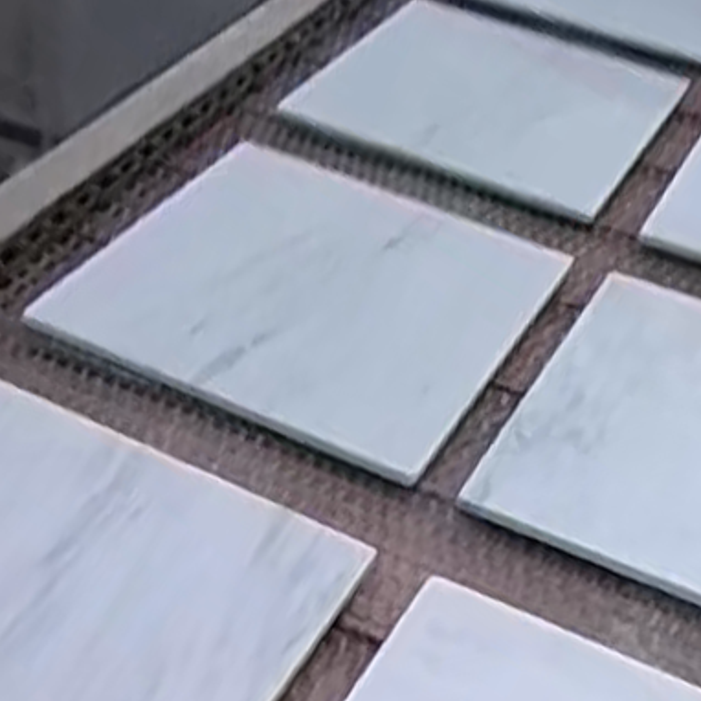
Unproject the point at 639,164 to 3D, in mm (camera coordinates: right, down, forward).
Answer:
(253, -162, 1183)

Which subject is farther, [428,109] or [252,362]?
[428,109]

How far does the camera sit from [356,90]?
1.237 metres

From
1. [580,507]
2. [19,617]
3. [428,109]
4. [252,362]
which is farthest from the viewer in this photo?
[428,109]

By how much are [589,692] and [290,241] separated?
45.0 cm

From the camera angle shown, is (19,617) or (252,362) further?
(252,362)

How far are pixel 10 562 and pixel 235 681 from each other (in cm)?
15.2

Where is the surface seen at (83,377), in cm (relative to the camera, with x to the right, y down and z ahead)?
(-17.8, 1.8, 89.6)

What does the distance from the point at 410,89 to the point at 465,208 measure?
0.197 m

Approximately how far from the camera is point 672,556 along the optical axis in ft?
2.612

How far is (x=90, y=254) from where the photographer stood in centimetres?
99.5

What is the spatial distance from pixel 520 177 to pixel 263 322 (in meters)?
0.310

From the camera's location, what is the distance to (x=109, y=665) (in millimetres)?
713

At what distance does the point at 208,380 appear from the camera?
2.927ft

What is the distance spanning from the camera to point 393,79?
1.259m

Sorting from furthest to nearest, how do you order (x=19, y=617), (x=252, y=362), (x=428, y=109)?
1. (x=428, y=109)
2. (x=252, y=362)
3. (x=19, y=617)

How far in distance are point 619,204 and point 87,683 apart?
63.3cm

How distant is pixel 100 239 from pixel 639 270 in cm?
41.9

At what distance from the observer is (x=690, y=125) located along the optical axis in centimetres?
124.5

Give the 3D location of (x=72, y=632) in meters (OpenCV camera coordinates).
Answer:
(-0.152, 0.154, 0.726)

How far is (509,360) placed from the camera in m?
0.960

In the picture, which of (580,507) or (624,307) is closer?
(580,507)

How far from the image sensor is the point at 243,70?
1.247 meters
